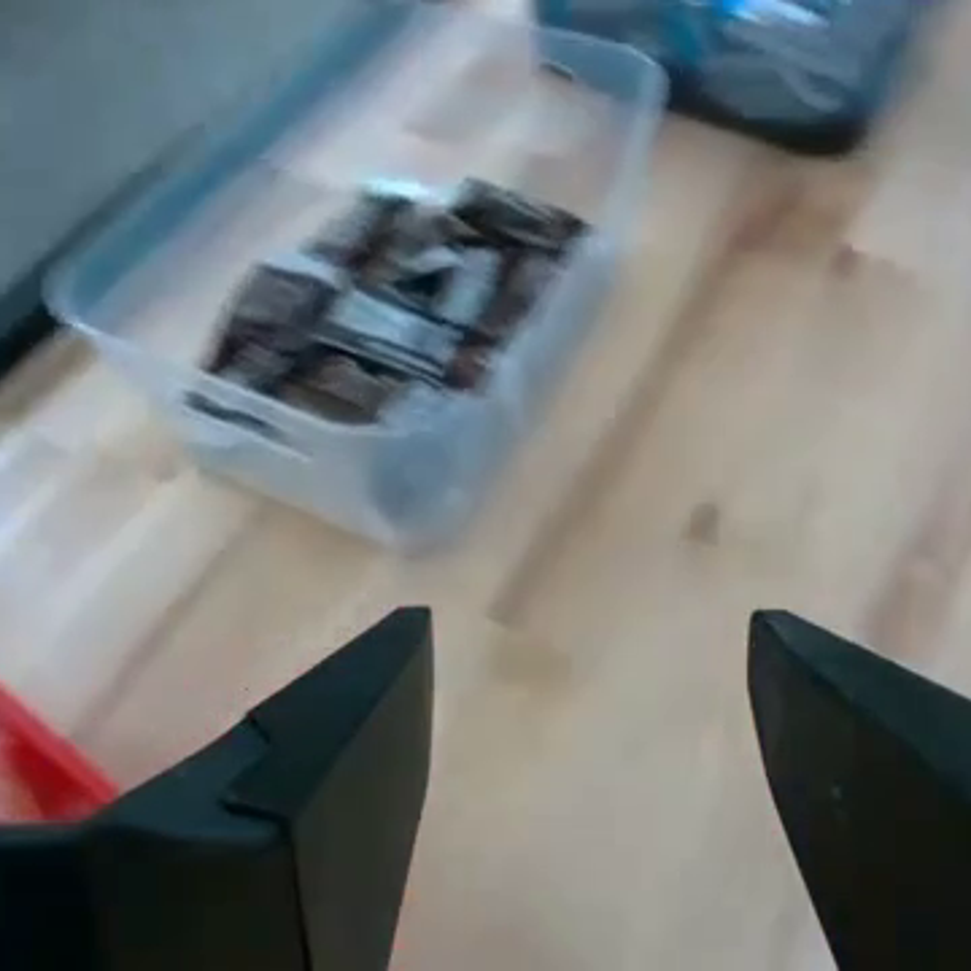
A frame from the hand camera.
Projected onto the approach axis, the distance from the fingertips to the dark brown foil-wrapped chocolate bar at <360, 325> comes to 22.7 centimetres.
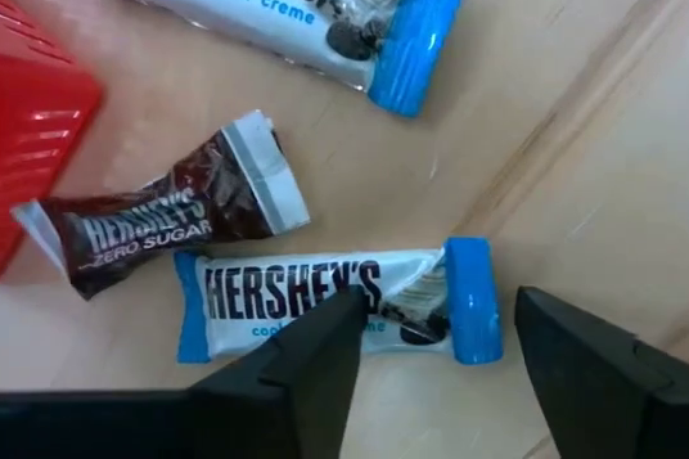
Projected onto the approach axis, the distance from the fingertips to the red bin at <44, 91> comes to 1.6 centimetres.
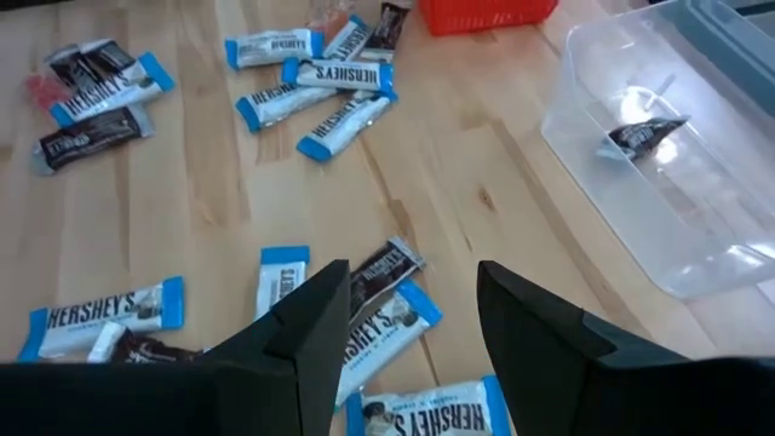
Projected onto the approach axis, the distance from the fingertips to the dark brown candy bar at <394, 262> comes to 14.0 centimetres.
